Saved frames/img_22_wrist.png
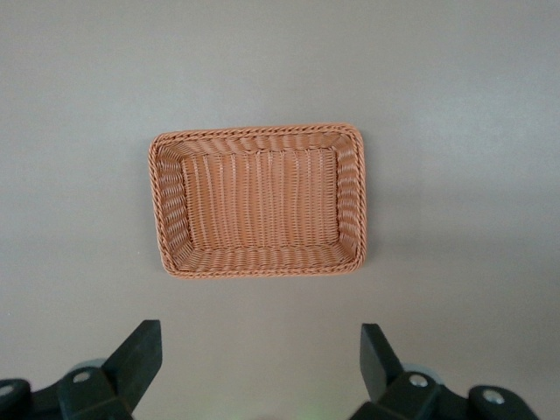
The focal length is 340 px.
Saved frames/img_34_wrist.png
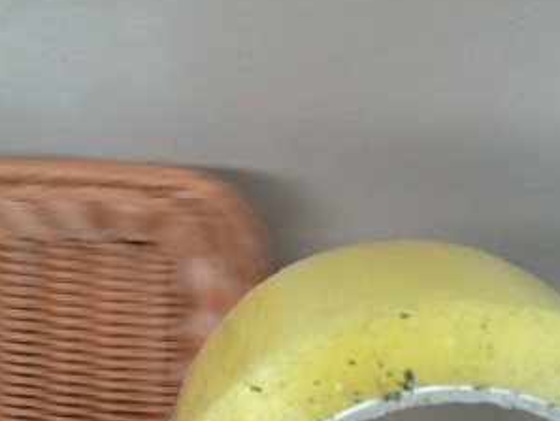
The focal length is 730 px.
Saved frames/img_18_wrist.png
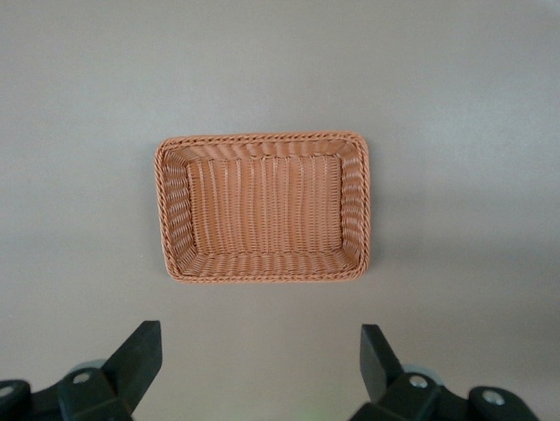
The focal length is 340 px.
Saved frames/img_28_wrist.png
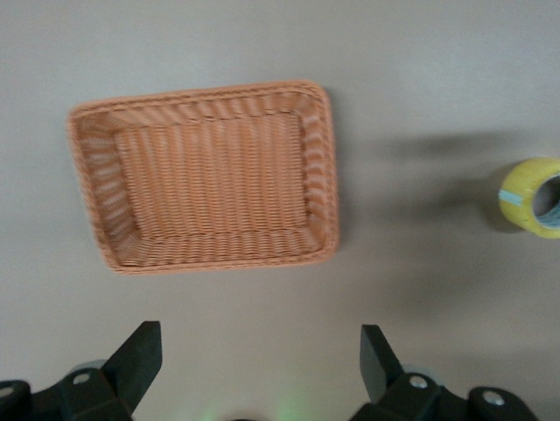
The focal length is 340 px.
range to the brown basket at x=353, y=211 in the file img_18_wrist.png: 575 millimeters
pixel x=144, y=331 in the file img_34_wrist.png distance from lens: 322 millimeters
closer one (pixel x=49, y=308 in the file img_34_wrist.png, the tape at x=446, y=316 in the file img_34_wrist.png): the tape at x=446, y=316 in the file img_34_wrist.png
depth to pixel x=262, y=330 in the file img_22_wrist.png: 654 millimeters
